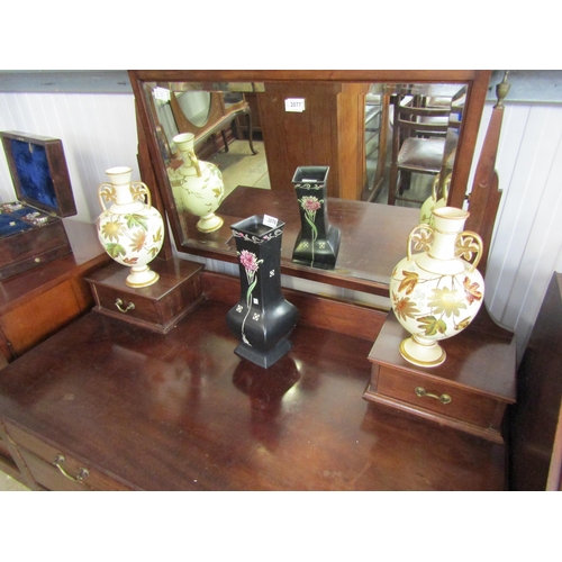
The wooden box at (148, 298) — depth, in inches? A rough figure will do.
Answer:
Depth: 51 inches.
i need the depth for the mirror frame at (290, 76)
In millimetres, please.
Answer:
1070 millimetres.
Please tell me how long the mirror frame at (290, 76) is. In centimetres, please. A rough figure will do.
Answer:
Around 63 centimetres, longest side.
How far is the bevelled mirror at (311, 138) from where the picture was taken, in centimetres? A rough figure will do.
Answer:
Roughly 117 centimetres.
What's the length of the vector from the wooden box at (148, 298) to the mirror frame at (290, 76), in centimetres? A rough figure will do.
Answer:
Somewhere around 56 centimetres.
